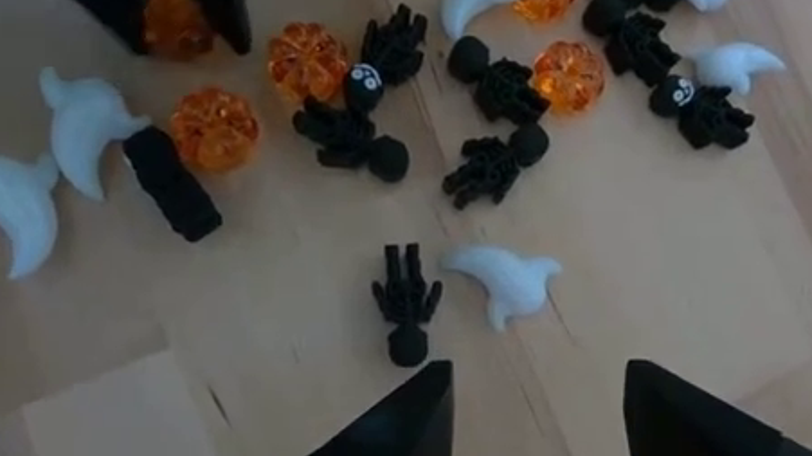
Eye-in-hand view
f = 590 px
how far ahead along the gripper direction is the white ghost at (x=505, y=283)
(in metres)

0.064

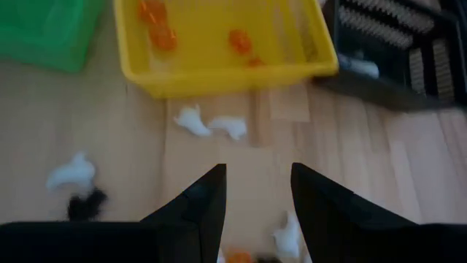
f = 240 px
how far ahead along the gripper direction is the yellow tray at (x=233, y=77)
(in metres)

0.067

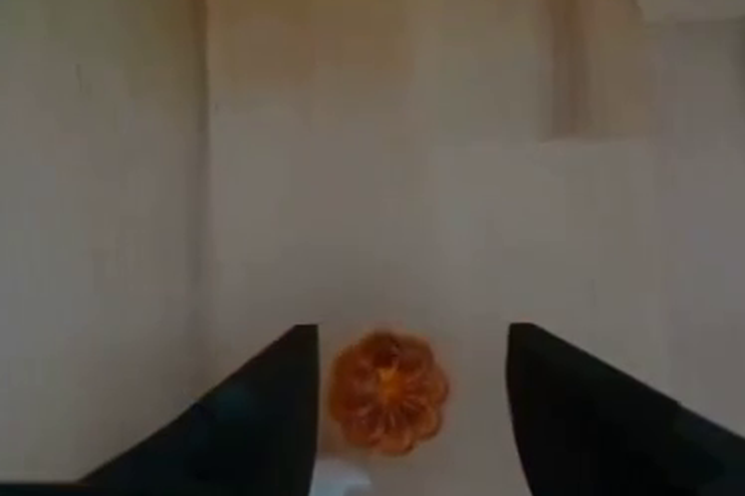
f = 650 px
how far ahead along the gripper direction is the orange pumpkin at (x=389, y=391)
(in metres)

0.012

